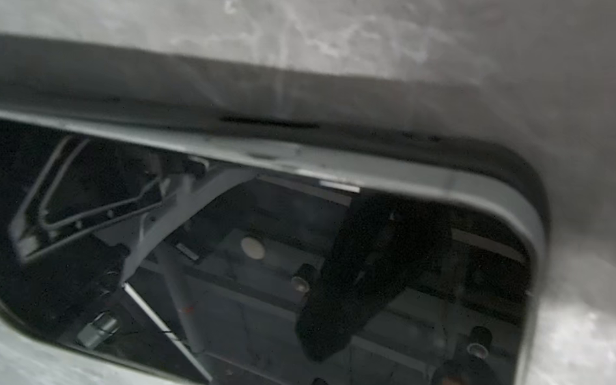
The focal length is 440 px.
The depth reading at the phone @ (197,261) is 11.4 cm.
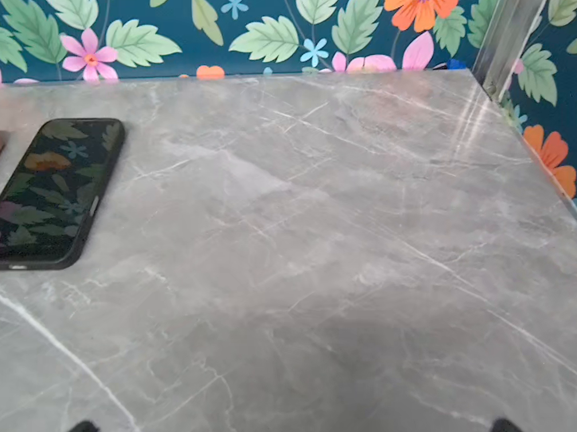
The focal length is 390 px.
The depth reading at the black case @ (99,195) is 29.8 cm.
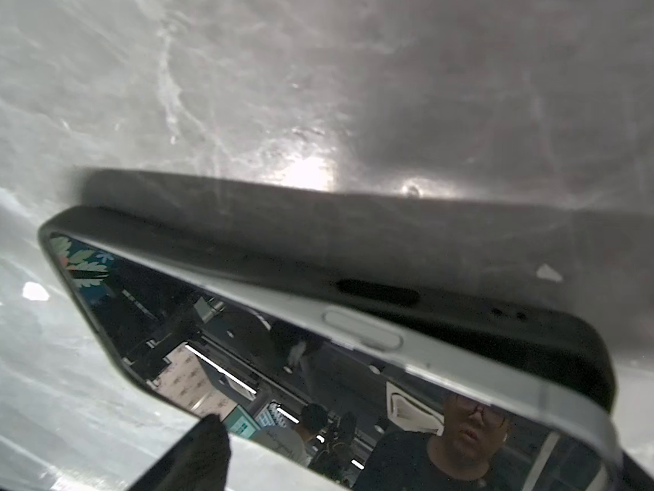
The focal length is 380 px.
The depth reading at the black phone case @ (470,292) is 9.3 cm.
